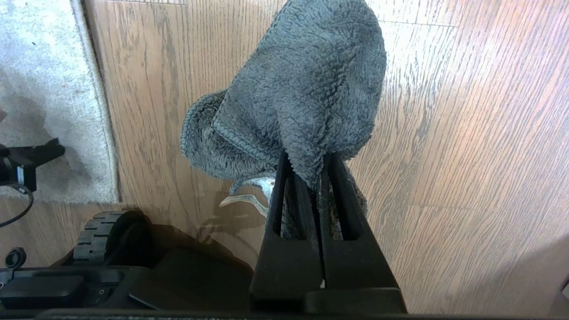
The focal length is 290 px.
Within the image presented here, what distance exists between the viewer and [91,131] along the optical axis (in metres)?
0.46

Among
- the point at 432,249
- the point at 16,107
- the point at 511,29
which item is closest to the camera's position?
the point at 511,29

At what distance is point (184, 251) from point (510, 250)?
61.8cm

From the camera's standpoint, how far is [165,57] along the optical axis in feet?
1.40

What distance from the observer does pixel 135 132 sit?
1.559 ft

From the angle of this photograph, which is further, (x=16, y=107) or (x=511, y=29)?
(x=16, y=107)

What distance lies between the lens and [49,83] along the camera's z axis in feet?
1.43

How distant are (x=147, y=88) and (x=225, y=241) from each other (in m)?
0.31

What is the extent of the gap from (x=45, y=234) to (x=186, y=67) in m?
0.46

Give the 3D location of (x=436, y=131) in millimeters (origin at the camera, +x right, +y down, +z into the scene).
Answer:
(240, -43, 453)

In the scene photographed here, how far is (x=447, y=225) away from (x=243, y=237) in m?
0.38

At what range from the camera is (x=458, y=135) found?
45.6 centimetres

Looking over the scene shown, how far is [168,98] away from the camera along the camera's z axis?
449 millimetres

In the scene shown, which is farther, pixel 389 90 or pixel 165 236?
pixel 165 236

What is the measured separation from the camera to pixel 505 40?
0.40 metres

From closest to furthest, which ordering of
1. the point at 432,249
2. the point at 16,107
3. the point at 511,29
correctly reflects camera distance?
the point at 511,29
the point at 16,107
the point at 432,249

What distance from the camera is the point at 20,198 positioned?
0.54m

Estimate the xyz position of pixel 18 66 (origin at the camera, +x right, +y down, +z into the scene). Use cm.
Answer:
(-40.1, -13.7, 43.0)

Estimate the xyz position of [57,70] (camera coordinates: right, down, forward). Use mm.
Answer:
(-340, -131, 426)

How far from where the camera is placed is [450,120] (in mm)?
446

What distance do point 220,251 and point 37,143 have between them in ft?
1.20

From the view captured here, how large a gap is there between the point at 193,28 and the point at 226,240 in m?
0.37

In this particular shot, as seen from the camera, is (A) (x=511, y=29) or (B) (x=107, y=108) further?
(B) (x=107, y=108)
